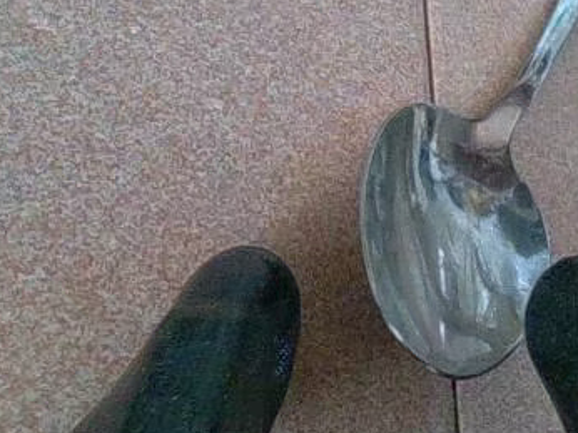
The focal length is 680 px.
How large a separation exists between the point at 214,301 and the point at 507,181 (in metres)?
0.07

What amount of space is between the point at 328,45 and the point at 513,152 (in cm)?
4.7

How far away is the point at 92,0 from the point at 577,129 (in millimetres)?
108

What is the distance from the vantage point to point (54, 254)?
0.10 metres

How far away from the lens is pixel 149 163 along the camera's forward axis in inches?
4.44

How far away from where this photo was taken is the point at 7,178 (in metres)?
0.10

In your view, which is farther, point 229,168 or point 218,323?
point 229,168

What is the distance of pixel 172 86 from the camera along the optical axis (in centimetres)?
12.0

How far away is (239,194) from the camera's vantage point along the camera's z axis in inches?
4.58

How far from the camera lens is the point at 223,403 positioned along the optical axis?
7.0cm

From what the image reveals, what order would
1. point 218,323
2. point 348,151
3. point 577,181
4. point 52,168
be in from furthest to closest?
point 577,181 > point 348,151 > point 52,168 > point 218,323

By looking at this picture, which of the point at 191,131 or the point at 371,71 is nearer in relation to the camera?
the point at 191,131

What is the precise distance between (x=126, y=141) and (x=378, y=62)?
56mm

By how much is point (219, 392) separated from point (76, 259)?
0.04 m

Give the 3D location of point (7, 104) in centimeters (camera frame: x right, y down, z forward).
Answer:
(-4.2, -1.7, 10.8)

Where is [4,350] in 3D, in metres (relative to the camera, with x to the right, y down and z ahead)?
(-0.038, 0.018, 0.094)

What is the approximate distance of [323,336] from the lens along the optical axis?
11.1cm

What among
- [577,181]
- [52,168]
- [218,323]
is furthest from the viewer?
[577,181]

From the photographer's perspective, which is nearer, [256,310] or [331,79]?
[256,310]

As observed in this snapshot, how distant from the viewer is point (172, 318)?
9.2 centimetres

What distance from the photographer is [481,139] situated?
14.0 cm

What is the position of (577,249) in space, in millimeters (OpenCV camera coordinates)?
(63, 7, 142)

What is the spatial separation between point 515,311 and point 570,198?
0.04 metres
